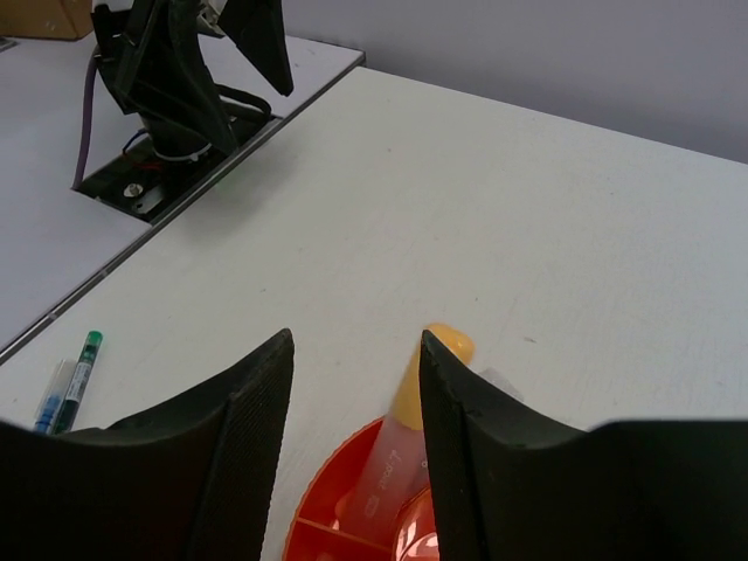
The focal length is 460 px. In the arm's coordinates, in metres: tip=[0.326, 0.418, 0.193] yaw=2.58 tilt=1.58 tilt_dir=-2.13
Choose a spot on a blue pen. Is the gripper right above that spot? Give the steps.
Blue pen: pixel (50, 406)
Spot straight below the gripper: (359, 436)
Error right in the image: about -0.224 m
Error up in the image: about 0.057 m
Image right, in the arm's axes = (cos(yaw), sin(yaw)) = (cos(2.58), sin(2.58)) = (-0.846, 0.533)
Image up, in the arm's axes = (-sin(yaw), cos(yaw)) = (-0.533, -0.846)
Move = error right * image right + error up * image up = -0.224 * (-0.846, 0.533) + 0.057 * (-0.533, -0.846) = (0.159, -0.168) m
Target = tip + move = (0.326, 0.418) + (0.159, -0.168) = (0.485, 0.250) m
Length of the move = sqrt(0.159^2 + (-0.168)^2) = 0.231 m
Lined up (within 0.02 m)? 0.231 >= 0.02, so no
